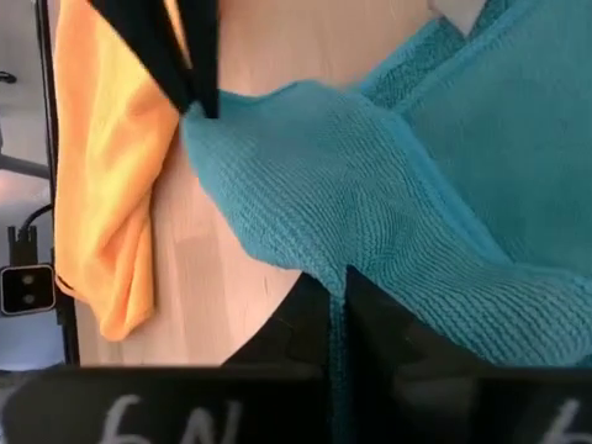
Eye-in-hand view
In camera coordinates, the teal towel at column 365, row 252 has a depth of 11 centimetres.
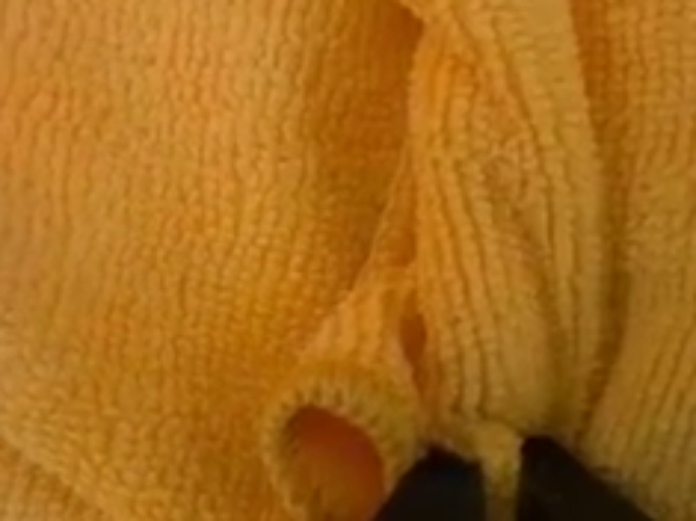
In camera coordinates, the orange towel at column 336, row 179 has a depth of 11 centimetres.
